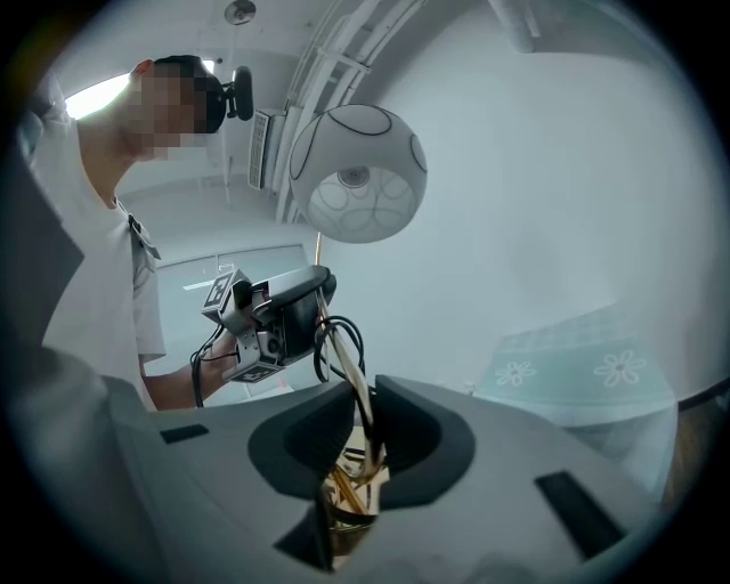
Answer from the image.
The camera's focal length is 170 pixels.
<question>Pixel <273, 326> vs pixel <245, 363>, which is nearer the lens?
A: pixel <245, 363>
B: pixel <273, 326></question>
<answer>A: pixel <245, 363></answer>
<question>Pixel <240, 235> is how far from pixel <273, 326>?
A: 2371 millimetres
B: 5199 millimetres</question>
<answer>A: 2371 millimetres</answer>
<question>Which one is less deep in the scene, pixel <454, 371> or pixel <405, 346>?
A: pixel <405, 346>
B: pixel <454, 371></question>
<answer>B: pixel <454, 371></answer>
<question>What's the range from the camera to pixel <251, 339>?
A: 120 millimetres
B: 177 millimetres</question>
<answer>B: 177 millimetres</answer>
<question>If I'm looking through this camera, how far away is pixel <340, 276>?
A: 1283 millimetres
B: 1992 millimetres
C: 3092 millimetres</question>
<answer>B: 1992 millimetres</answer>
<question>Along the viewing direction, how far away is pixel <240, 235>?
A: 1890 millimetres
B: 1151 millimetres</question>
<answer>A: 1890 millimetres</answer>
<question>Judging from the image, how far is pixel <340, 276> from pixel <454, 371>?
A: 1003 millimetres
B: 1496 millimetres</question>
<answer>B: 1496 millimetres</answer>
<question>what's the real distance pixel <245, 363> to pixel <405, 346>
A: 1981 millimetres
B: 2968 millimetres
C: 1322 millimetres
D: 882 millimetres</question>
<answer>C: 1322 millimetres</answer>
